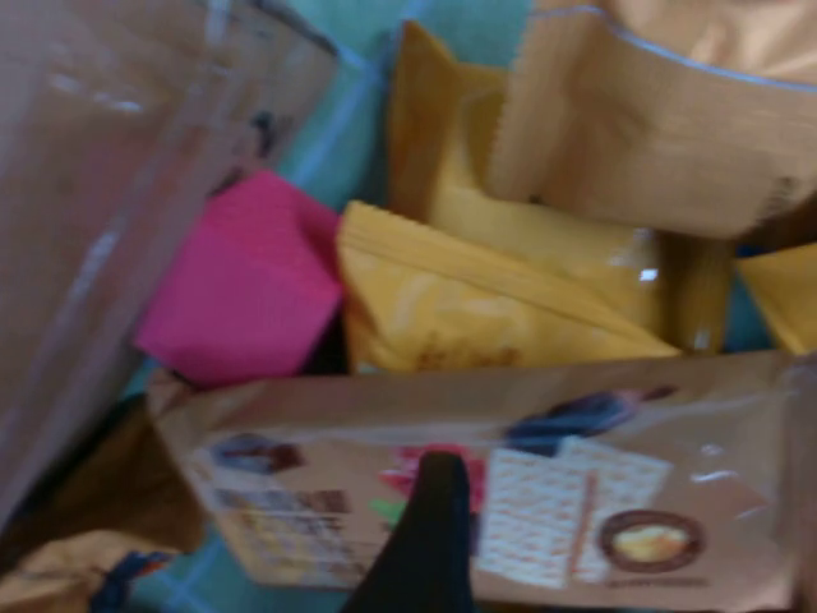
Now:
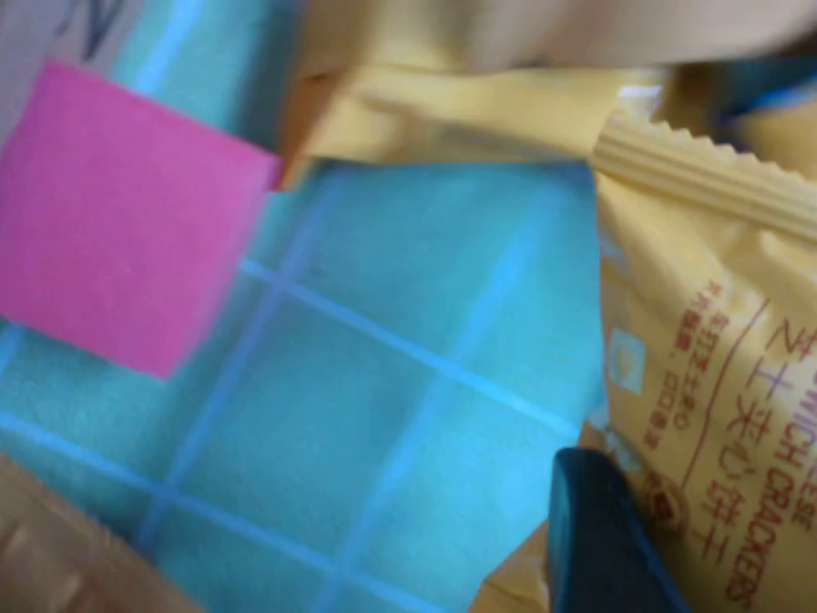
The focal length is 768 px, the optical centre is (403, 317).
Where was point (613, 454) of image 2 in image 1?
moved
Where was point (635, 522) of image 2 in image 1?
on the gripper
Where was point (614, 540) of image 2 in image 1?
on the gripper
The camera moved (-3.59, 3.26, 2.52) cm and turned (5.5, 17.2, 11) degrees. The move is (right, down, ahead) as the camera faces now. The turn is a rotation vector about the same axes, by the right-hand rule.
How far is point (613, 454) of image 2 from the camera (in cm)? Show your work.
In image 1: it moved, so can't triangulate
Depth ≈ 10.4 cm
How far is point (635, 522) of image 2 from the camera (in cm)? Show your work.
In image 1: it moves with the camera, so can't triangulate
Depth ≈ 8.8 cm
